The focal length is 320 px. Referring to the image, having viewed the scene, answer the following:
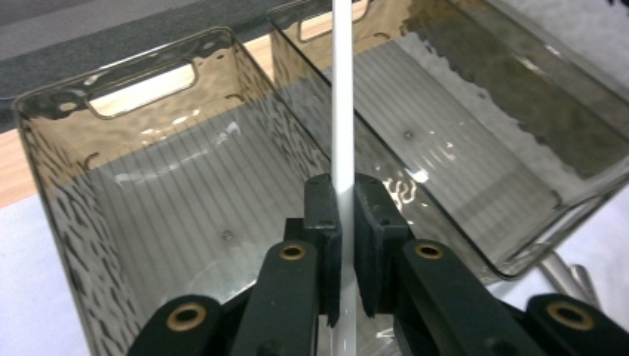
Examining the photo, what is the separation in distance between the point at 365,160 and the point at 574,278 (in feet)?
0.62

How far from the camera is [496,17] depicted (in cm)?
28.9

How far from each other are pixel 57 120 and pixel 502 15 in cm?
37.4

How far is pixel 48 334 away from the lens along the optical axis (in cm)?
21.1

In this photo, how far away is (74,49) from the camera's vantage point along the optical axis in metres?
1.23

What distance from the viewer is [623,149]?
8.83 inches

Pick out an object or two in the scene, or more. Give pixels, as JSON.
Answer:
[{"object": "chopstick", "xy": [341, 89]}]

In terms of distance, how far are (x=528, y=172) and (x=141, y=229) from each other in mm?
336

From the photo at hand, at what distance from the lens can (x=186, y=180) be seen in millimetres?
267

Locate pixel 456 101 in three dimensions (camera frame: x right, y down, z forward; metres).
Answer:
(0.145, -0.079, 0.328)

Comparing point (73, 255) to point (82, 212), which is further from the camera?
point (82, 212)

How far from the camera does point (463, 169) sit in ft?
0.95

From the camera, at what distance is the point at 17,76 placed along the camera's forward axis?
114.9 cm

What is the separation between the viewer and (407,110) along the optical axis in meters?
0.32

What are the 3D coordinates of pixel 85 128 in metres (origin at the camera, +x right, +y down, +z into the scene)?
(-0.181, -0.040, 0.253)

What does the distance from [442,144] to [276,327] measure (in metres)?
0.29

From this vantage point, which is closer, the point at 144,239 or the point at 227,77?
the point at 144,239

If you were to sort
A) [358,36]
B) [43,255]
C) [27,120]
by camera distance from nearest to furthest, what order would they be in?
[27,120], [43,255], [358,36]
